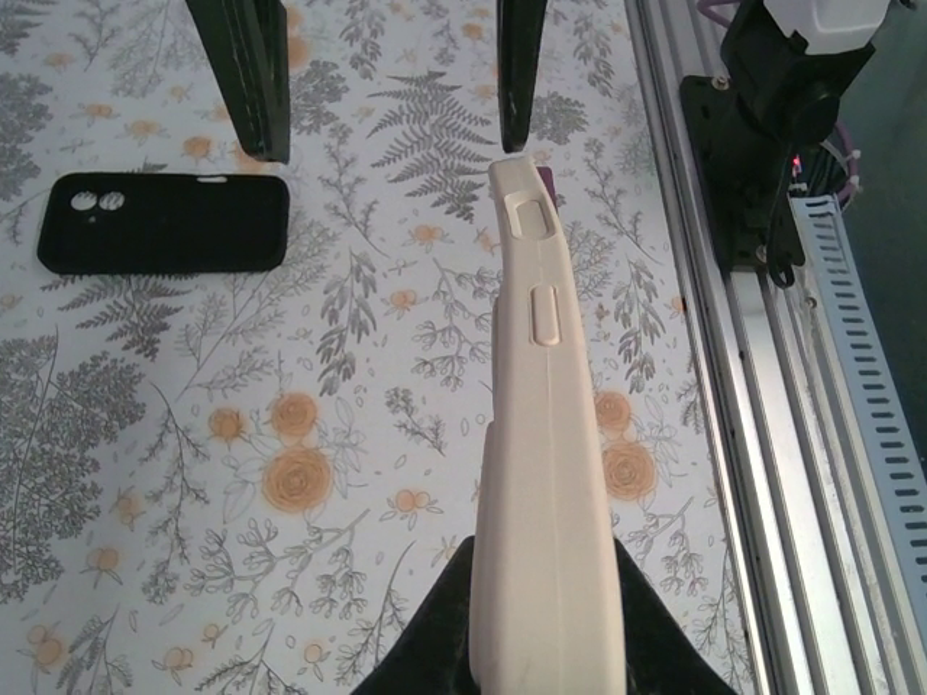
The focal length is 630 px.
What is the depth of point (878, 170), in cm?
55.6
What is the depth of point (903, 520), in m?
0.416
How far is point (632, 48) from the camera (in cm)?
58.0
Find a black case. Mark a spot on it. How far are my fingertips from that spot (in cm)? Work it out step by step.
Where the fingertips would meet: pixel (541, 572), depth ~ 9.5 cm
Black case: pixel (191, 223), depth ~ 42.6 cm
Forward = object depth - fingertip depth = 42.6 - 9.5 = 33.1 cm
Right of the fingertips ~ -23.3 cm
Down from the fingertips ~ -11.8 cm
Total distance = sqrt(forward**2 + right**2 + down**2) = sqrt(33.1**2 + (-23.3)**2 + (-11.8)**2) = 42.2 cm
